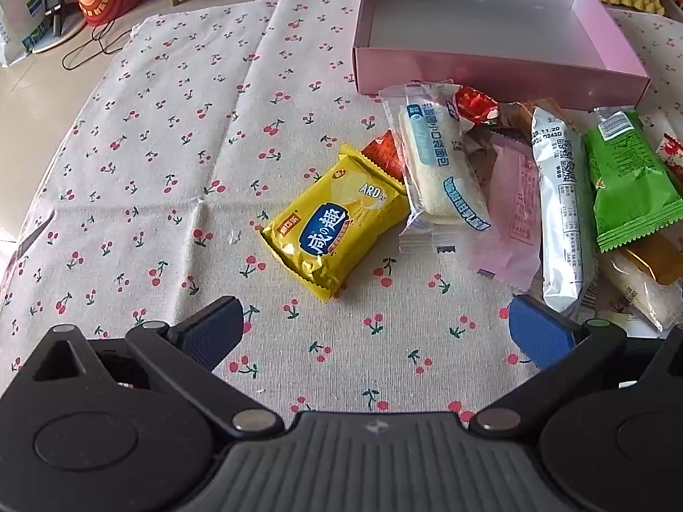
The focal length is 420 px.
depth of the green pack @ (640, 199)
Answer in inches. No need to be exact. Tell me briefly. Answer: The camera sees the green pack @ (640, 199) at a depth of 7 in.
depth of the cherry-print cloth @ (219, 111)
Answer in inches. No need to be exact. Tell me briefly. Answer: The camera sees the cherry-print cloth @ (219, 111) at a depth of 12 in.
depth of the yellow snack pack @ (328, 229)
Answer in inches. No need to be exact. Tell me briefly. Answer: The camera sees the yellow snack pack @ (328, 229) at a depth of 9 in.
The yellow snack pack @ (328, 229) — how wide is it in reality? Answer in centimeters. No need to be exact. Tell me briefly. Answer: Measured across, the yellow snack pack @ (328, 229) comes to 5 cm.
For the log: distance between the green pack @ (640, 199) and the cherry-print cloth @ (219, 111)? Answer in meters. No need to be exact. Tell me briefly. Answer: Straight-line distance, the green pack @ (640, 199) to the cherry-print cloth @ (219, 111): 0.30 m.
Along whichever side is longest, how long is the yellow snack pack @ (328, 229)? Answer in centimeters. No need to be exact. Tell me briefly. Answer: Measured end to end, the yellow snack pack @ (328, 229) is approximately 8 cm.
